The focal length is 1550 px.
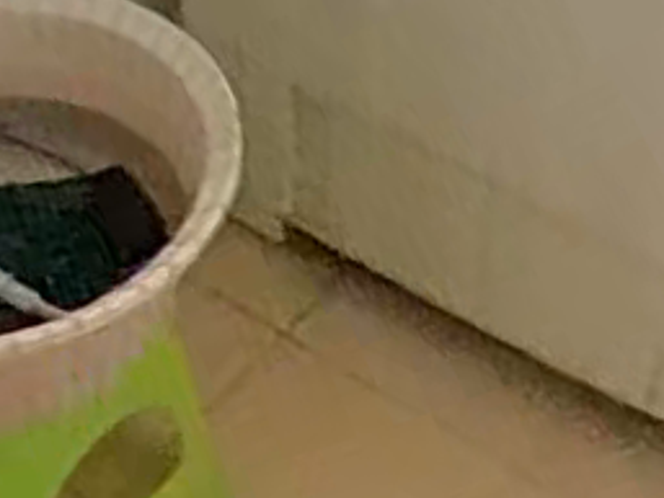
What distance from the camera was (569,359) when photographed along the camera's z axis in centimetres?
159.3

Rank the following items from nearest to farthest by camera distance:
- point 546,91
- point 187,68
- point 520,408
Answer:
point 187,68 → point 546,91 → point 520,408

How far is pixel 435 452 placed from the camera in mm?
1620

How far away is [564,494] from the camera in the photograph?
1.600 metres

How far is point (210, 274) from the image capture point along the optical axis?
65.61 inches

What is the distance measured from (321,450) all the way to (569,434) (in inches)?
9.88

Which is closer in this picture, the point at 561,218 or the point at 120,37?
the point at 120,37

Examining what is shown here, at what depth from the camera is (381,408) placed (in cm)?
163.1

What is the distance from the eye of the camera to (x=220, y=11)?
162.3 cm

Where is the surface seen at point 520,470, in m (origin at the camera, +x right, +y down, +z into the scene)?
(0.190, 0.225, 1.610)

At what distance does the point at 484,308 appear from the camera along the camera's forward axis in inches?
63.77

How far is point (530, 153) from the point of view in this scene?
4.988 ft

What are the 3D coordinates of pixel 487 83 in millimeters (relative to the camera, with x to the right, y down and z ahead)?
(148, -159, 1503)

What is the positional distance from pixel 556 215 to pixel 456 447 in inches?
10.59

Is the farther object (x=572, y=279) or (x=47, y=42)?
(x=572, y=279)

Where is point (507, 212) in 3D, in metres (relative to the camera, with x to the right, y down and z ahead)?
(0.173, -0.036, 1.563)

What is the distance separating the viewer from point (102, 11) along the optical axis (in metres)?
1.317

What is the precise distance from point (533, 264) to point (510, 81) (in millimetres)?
198

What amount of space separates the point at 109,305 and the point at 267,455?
526 mm

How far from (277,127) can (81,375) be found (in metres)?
0.463

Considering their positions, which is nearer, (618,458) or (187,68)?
(187,68)

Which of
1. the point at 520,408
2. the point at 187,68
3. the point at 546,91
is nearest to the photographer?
the point at 187,68

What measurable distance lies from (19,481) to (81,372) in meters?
0.167
